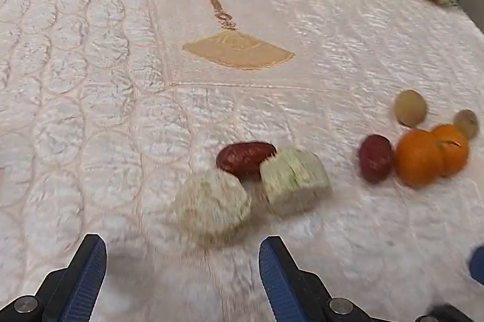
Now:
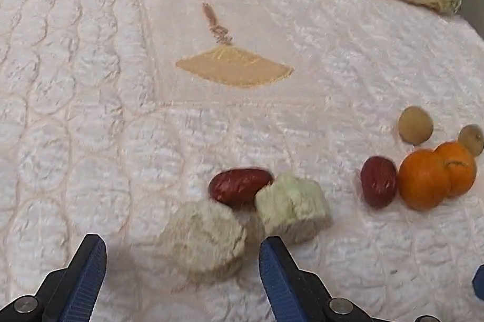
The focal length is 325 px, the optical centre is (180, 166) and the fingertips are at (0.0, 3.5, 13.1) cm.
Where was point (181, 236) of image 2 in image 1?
[191, 202]
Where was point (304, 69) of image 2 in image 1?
[304, 54]
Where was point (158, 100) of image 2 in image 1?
[166, 81]
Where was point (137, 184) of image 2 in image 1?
[148, 158]
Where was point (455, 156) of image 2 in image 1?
[448, 136]
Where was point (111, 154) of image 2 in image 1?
[123, 130]
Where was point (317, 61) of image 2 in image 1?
[316, 47]
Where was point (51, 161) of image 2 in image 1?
[66, 136]
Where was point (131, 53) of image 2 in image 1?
[140, 37]
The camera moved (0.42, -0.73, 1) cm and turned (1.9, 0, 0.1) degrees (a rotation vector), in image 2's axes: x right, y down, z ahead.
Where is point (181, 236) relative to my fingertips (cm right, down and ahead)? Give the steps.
Match in image 1: (191, 202)
Lens distortion: small
Corrected for the turn = (191, 202) rotated by (-1.9, 0, -0.1) degrees = (191, 213)
Shift in y = 213 - 236 = -23 px
Pixels from centre = 213 - 166 = 47 px
Depth = (focal length · move down - pixels from centre · move ahead) / shift = (325 · (-0.73) - 47 · 1) / (-23) = (-237.25 - 47) / (-23) = -284.25 / (-23) = 12.4 cm
Right of the camera = (x - centre x) · depth / focal length = (181 - 180) · 12.4 / 325 = 0.0 cm
Down from the camera = (y - centre y) · depth / focal length = (236 - 166) · 12.4 / 325 = 2.7 cm
From the fingertips = (right, down, depth) - fingertips = (0.0, 2.7, 12.4) - (0.0, 3.5, 13.1) = (0.0, -0.8, -0.7) cm
Is that point where the fingertips would close? yes
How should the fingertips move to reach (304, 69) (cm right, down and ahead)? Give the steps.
Match in image 1: (304, 54)
Lens distortion: too large to triangulate
Estimated depth ≈ 20.4 cm
Right of the camera ≈ 8.4 cm
Down from the camera ≈ -6.6 cm
From the fingertips = (right, down, depth) - fingertips = (8.4, -6.6, 20.4) - (0.0, 3.5, 13.1) = (8.4, -10.1, 7.3) cm
Is that point where the fingertips would close? no
